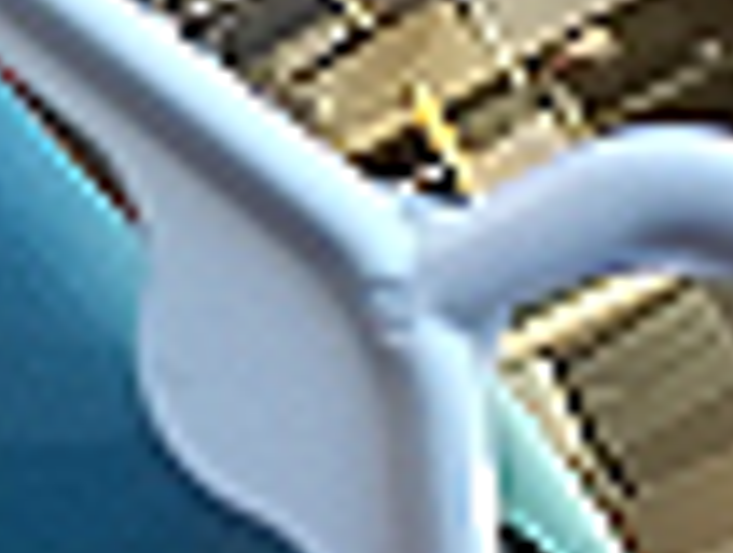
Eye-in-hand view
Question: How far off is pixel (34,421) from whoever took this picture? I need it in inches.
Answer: Approximately 35.9 inches.

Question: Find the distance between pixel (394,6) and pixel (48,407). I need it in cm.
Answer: Approximately 279.3 centimeters.

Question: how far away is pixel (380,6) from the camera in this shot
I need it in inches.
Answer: Approximately 139.6 inches.

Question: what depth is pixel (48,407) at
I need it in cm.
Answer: Approximately 90.9 centimeters.

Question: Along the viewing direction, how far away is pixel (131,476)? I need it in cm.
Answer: Approximately 96.1 centimeters.

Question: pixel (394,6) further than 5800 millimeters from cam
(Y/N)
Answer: N.

